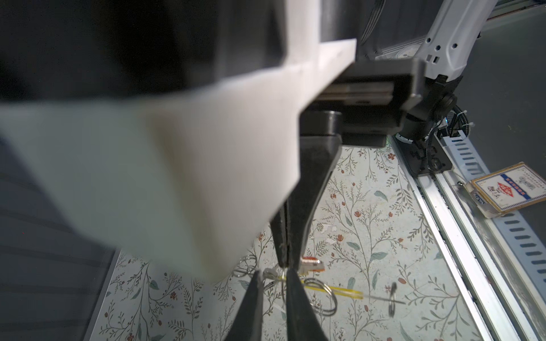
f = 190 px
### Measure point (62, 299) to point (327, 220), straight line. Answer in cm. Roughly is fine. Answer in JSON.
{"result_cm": 59}

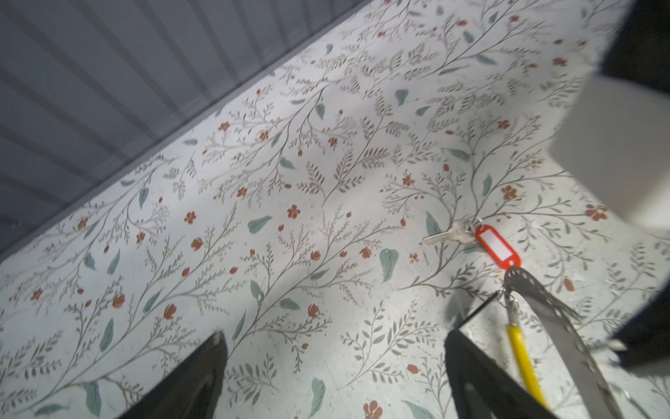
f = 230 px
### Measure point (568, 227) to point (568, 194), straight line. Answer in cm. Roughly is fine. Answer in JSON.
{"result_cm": 4}

